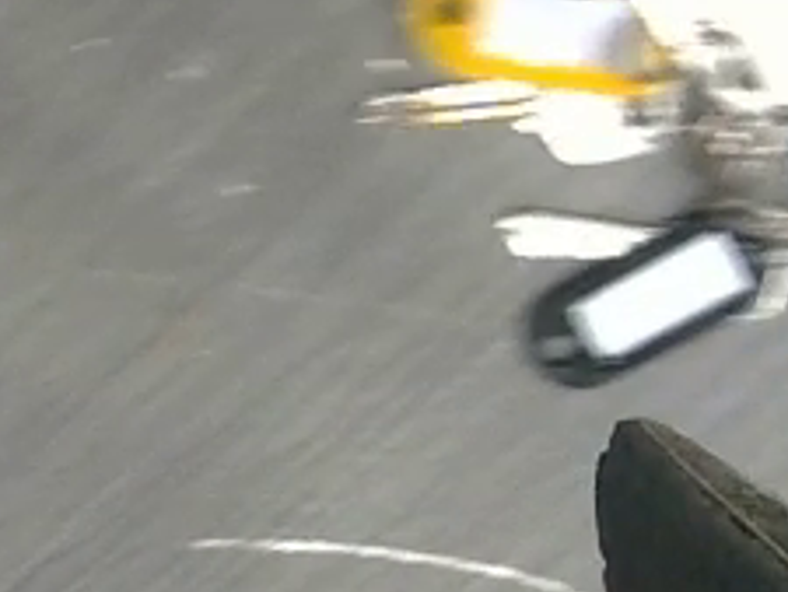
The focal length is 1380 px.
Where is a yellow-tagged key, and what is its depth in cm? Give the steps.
Pixel: (492, 15)
Edge pixels: (403, 1), (646, 34)
Size in pixels = √((646 - 403)² + (34 - 1)²) = 245 px
Physical size ≈ 4.2 cm
Distance from the camera = focal length · physical size / size in pixels = 1380 · 4.2 / 245 = 23.7 cm
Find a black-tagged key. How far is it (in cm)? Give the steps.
Pixel: (632, 306)
Edge pixels: (530, 358), (752, 247)
Size in pixels = √((752 - 530)² + (358 - 247)²) = 248 px
Physical size ≈ 4.6 cm
Distance from the camera = focal length · physical size / size in pixels = 1380 · 4.6 / 248 = 25.6 cm
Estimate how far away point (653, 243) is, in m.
0.25
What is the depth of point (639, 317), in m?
0.26
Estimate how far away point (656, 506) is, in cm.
12.6
